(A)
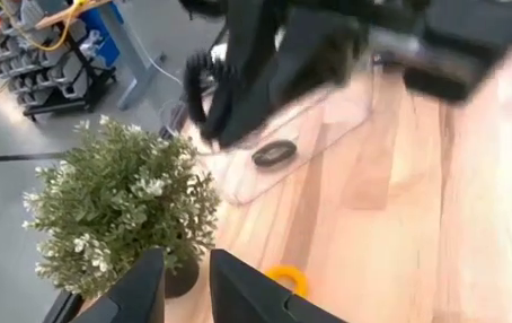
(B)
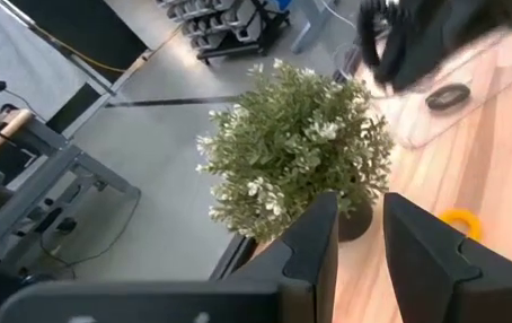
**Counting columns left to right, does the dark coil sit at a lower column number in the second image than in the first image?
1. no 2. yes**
1

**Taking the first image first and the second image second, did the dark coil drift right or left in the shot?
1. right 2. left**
1

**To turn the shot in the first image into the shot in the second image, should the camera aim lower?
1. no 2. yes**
2

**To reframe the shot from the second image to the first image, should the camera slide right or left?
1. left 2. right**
2

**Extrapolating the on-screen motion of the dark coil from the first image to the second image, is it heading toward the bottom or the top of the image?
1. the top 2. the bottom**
1

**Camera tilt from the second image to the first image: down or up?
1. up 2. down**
1

